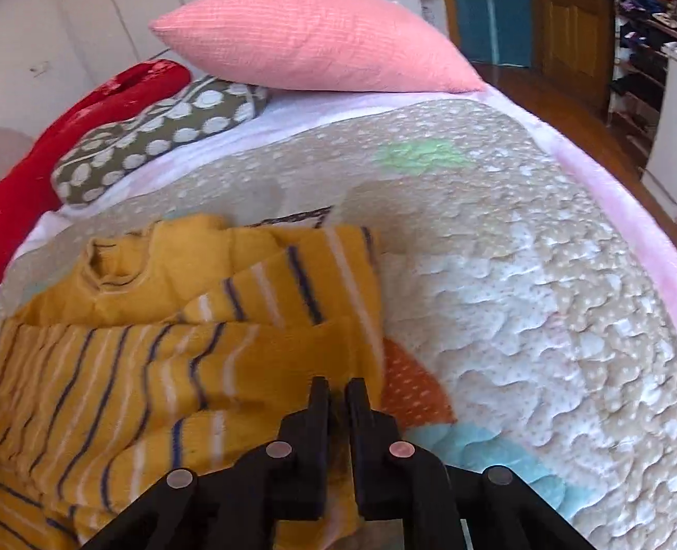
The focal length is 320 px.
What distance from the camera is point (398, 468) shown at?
6.7 centimetres

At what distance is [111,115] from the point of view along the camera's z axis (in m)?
0.623

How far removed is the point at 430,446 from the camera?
11.6cm

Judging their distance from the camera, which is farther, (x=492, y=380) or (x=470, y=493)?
(x=492, y=380)

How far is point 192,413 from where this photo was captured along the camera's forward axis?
0.412 feet

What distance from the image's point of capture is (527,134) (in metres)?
0.258

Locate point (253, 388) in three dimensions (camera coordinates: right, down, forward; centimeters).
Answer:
(-3.7, 4.8, 12.8)

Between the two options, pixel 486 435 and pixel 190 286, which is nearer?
pixel 486 435

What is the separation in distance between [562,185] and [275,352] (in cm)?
24.0

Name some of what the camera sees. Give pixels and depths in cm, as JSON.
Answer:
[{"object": "pink pillow", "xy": [314, 43], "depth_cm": 28.7}, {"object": "sweater", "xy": [156, 361], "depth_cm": 15.2}]

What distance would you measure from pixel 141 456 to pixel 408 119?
0.369 m

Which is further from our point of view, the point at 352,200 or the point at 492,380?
the point at 352,200

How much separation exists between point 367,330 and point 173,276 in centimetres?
14.6

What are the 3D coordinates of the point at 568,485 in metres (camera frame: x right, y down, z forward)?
(0.098, 0.085, 0.086)

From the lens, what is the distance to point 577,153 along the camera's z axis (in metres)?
0.226

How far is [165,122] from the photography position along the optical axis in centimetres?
41.0

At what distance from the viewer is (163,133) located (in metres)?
0.415

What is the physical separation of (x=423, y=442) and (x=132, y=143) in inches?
21.63
